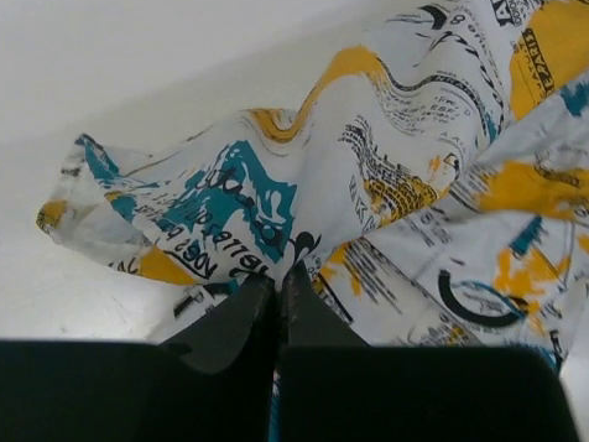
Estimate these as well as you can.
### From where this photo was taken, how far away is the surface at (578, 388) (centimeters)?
42.2cm

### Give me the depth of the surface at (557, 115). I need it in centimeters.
45.4cm

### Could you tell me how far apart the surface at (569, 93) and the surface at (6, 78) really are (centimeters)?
49.6cm

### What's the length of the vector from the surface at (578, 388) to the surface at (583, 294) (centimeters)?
8.2cm

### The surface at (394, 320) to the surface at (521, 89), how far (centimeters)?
19.5cm

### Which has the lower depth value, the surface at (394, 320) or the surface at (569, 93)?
the surface at (394, 320)

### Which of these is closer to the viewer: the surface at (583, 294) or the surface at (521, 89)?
the surface at (521, 89)

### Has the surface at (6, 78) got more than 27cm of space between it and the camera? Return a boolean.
true

